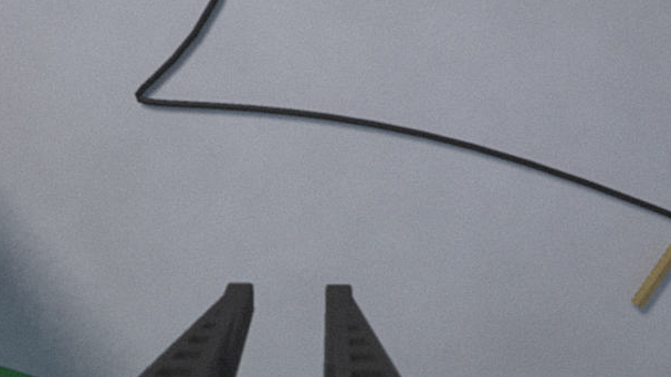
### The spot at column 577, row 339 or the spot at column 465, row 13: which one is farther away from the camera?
the spot at column 577, row 339

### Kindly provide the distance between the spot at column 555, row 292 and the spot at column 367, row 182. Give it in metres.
0.123 metres

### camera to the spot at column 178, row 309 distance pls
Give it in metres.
0.308 metres

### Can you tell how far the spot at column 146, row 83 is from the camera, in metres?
0.270 metres

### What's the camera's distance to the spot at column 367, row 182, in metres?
0.282 metres

